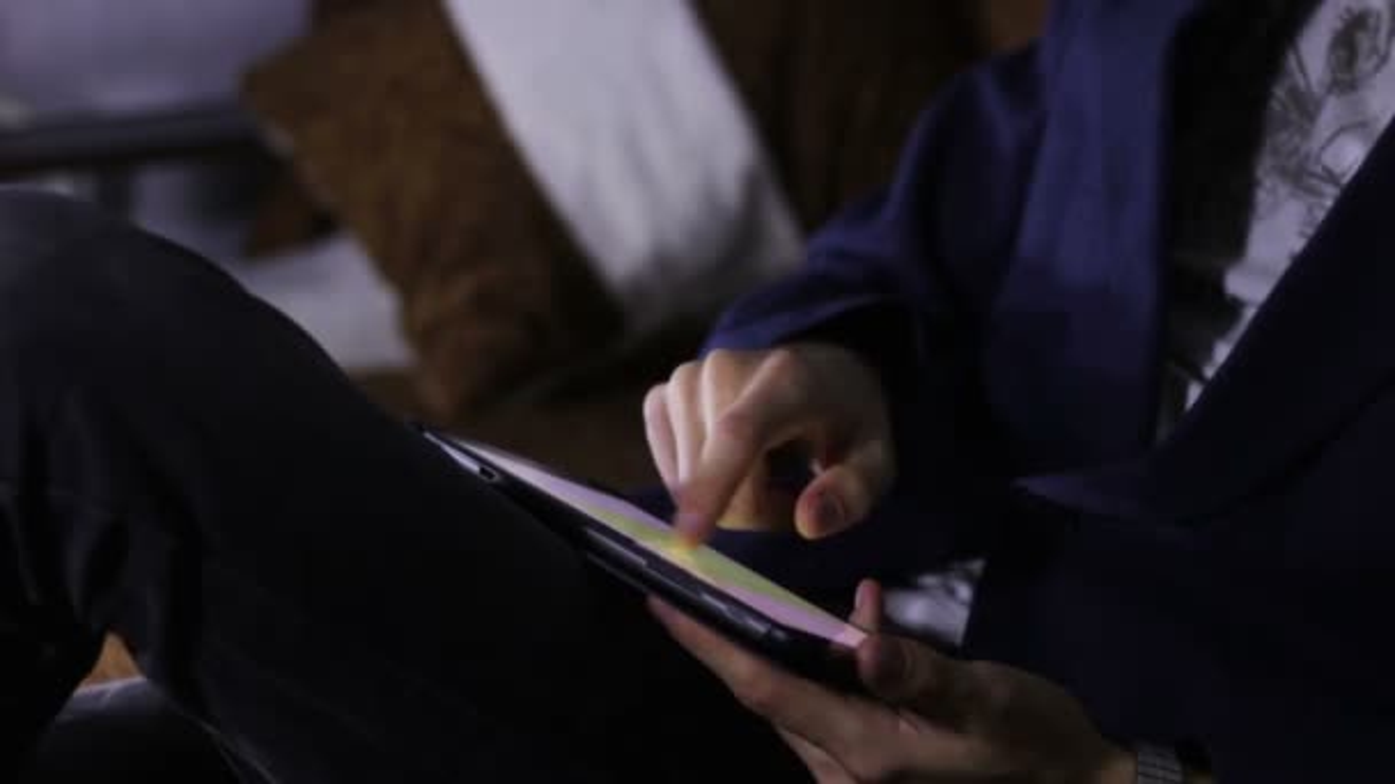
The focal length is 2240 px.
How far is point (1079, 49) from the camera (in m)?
1.32
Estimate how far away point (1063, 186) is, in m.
1.32
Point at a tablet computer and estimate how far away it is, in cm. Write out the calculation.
Pixel: (673, 565)
Edges: (425, 432), (856, 679)
Size in pixels = √((856 - 425)² + (679 - 432)²) = 497 px
Actual size ≈ 21.5 cm
Depth = focal length · actual size / size in pixels = 2240 · 21.5 / 497 = 96.9 cm
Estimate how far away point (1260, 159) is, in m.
1.26
